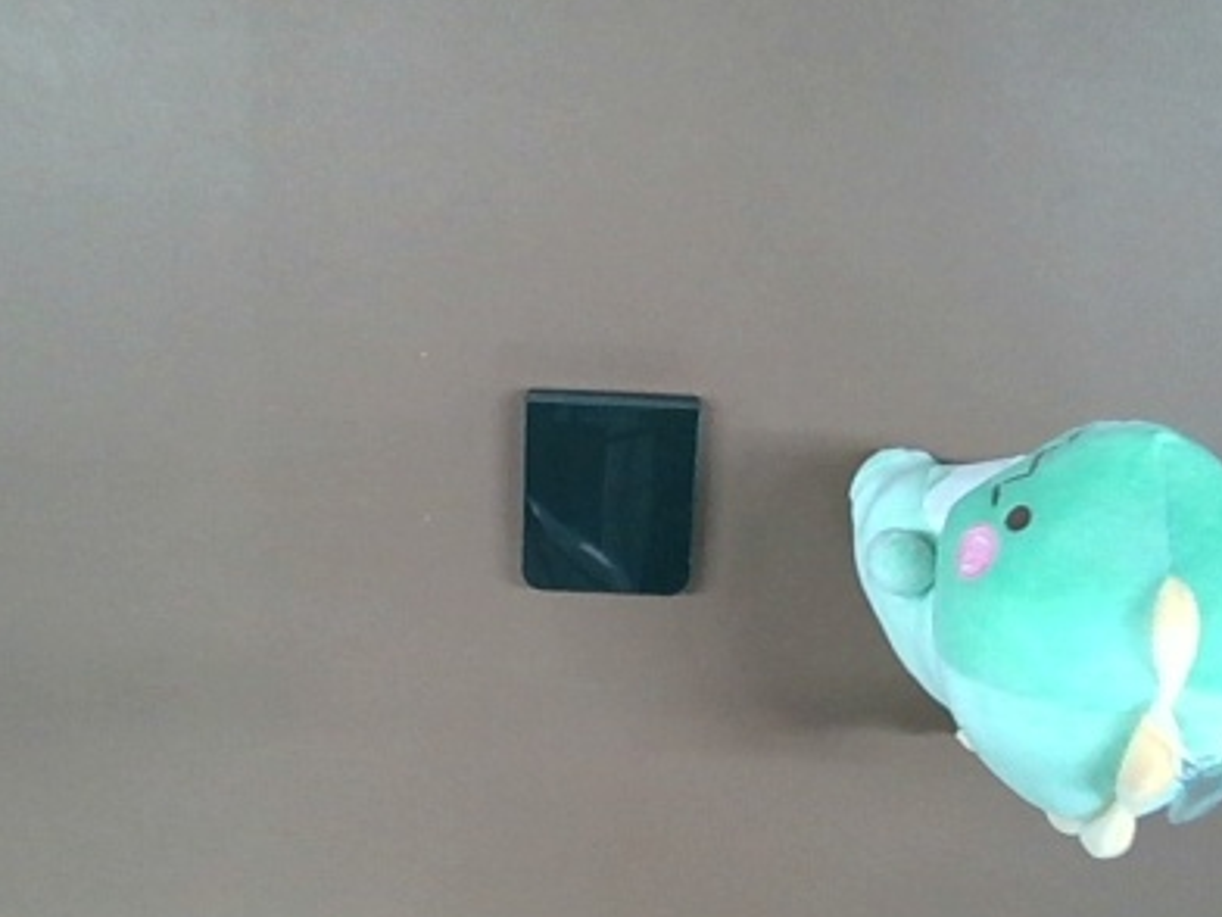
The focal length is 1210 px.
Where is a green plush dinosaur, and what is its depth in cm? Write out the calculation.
Position in the image: (1086, 594)
Edges: (1055, 441), (1108, 856)
Size in the image = sqrt((1108 - 1055)^2 + (856 - 441)^2) = 418 px
Real size ≈ 13.0 cm
Distance from the camera = focal length * real size / size in the image = 1210 * 13.0 / 418 = 37.6 cm
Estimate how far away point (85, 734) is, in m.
0.557
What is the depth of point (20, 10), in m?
0.470
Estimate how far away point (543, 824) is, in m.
0.563
